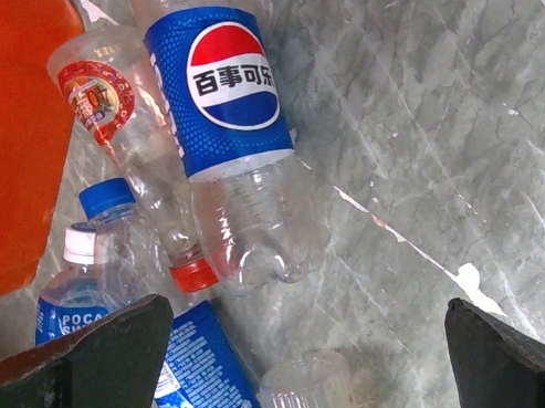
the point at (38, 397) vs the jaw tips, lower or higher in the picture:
Lower.
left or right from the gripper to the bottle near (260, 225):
Left.
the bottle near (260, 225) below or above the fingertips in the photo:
Above.
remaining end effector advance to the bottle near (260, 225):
77mm.
